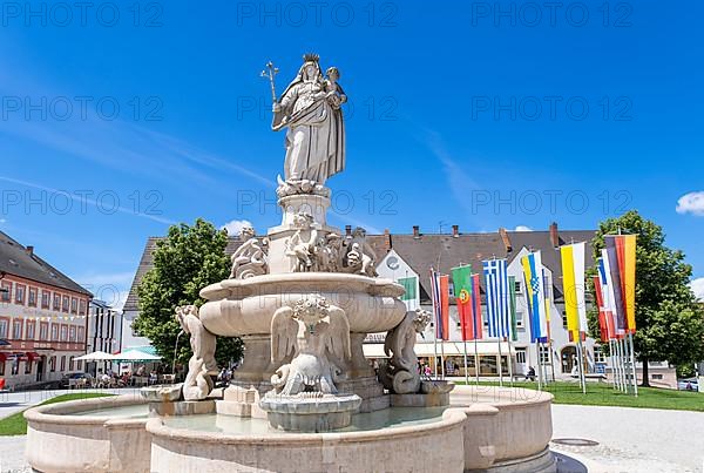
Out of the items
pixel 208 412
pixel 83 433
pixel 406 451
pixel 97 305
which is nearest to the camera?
pixel 406 451

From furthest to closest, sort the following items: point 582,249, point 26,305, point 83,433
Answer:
point 26,305 > point 582,249 > point 83,433

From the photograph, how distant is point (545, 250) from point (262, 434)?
5105 centimetres

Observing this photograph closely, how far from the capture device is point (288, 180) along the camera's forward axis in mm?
10953

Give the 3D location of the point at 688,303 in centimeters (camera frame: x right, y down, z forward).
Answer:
(2049, 408, 3419)

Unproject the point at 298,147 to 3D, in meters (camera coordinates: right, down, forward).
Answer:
(-1.05, -1.76, 11.04)

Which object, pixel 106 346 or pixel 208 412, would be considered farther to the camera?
pixel 106 346

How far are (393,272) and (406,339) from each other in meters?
39.9

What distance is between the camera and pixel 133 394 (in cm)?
1181

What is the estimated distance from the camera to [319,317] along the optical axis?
747cm

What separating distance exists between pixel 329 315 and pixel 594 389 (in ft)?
92.0

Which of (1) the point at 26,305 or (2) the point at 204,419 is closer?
(2) the point at 204,419

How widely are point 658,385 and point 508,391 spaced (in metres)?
35.2

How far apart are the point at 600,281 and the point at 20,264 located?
43444 mm

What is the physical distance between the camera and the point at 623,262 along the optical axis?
78.9 feet

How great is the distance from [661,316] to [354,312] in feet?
101

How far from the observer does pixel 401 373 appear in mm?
9406

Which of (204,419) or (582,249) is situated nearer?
(204,419)

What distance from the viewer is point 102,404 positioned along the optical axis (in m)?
11.0

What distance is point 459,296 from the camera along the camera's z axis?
28.6 meters

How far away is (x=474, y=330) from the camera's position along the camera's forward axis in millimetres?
28453

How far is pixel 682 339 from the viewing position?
32.8m

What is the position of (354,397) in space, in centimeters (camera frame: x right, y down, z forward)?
(4, 200, 696)
